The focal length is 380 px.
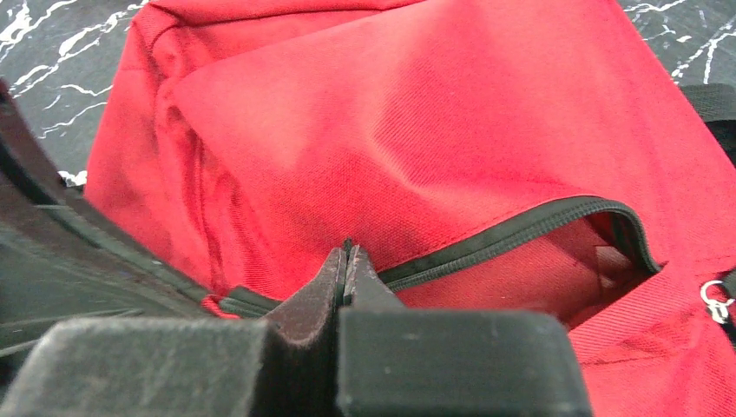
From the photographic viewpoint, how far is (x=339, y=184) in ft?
0.538

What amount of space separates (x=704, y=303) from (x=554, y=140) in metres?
0.094

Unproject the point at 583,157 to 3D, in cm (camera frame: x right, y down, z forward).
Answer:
(9.8, -2.5, 17.0)

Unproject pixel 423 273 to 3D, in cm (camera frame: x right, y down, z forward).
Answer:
(2.2, 2.4, 14.9)

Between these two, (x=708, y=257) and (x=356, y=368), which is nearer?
(x=356, y=368)

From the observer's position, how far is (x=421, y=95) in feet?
0.561

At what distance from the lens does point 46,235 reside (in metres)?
0.112

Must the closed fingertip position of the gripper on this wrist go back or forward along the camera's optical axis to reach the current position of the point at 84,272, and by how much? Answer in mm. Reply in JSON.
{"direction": "back", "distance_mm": 31}

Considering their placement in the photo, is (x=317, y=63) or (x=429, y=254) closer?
(x=429, y=254)

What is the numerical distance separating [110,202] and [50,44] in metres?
0.196

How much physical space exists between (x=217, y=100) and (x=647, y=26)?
0.305 metres

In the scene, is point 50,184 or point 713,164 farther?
point 713,164

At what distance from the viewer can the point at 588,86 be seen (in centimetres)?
18.0

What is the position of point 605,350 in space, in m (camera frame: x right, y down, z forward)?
(0.100, 0.058, 0.157)

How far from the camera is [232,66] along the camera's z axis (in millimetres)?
208

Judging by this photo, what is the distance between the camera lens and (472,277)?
0.176 meters

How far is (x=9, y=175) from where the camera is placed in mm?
115

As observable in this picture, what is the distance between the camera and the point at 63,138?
0.289 meters

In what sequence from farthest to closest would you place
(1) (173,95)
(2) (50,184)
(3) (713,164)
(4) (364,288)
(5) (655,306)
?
(1) (173,95) → (3) (713,164) → (5) (655,306) → (2) (50,184) → (4) (364,288)

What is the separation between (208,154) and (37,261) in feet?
0.379

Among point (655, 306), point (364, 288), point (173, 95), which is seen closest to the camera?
point (364, 288)

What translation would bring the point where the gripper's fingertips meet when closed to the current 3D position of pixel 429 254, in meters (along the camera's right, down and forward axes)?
(0.032, -0.001, 0.000)

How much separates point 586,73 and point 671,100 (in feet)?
0.150

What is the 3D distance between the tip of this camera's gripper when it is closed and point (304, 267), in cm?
3.1

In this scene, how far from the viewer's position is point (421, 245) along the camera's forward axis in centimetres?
15.2

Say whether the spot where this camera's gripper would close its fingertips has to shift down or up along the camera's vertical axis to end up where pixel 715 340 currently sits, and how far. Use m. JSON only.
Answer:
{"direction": "down", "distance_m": 0.036}

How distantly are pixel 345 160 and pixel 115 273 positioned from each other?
96mm
